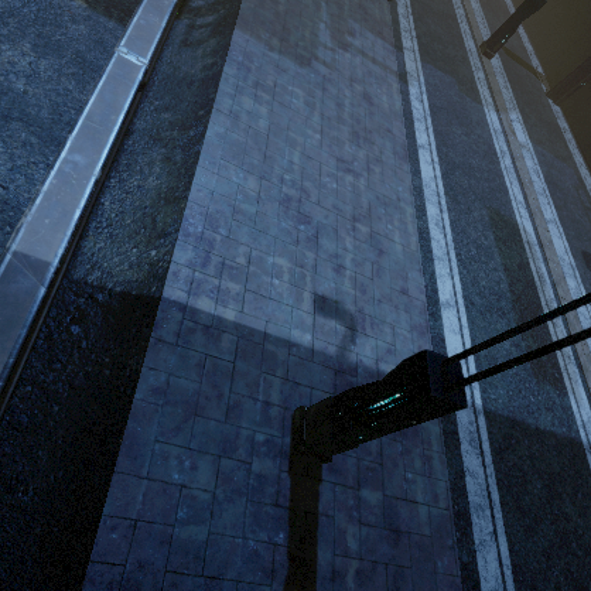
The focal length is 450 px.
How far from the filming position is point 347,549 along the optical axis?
19.0ft

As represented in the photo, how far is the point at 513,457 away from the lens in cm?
829

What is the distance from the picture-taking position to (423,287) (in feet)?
30.5

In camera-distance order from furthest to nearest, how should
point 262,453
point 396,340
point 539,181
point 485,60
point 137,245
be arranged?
point 485,60
point 539,181
point 396,340
point 137,245
point 262,453

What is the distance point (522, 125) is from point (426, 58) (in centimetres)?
460

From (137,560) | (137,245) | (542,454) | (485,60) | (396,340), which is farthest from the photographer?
(485,60)

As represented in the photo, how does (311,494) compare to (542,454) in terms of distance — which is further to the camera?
(542,454)

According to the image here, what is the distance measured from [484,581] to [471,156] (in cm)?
1094

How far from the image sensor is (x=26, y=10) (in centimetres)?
865

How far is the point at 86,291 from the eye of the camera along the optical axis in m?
6.48

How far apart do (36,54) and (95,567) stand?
880 cm

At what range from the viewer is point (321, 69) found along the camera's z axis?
450 inches

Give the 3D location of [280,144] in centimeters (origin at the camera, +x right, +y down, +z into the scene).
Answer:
(-33, -302, 906)

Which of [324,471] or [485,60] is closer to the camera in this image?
[324,471]

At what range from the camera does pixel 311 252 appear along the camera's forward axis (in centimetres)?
805

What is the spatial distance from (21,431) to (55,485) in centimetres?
84

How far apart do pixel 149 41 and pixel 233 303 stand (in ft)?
20.2

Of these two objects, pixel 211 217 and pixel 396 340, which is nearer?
pixel 211 217

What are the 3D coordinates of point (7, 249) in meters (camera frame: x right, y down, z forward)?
(-3.73, -0.59, 5.58)

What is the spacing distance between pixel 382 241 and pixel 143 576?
706 cm

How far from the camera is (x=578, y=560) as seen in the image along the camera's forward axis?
26.0ft

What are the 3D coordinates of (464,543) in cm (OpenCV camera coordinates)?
(243, 362, 681)

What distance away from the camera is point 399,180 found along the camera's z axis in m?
10.8
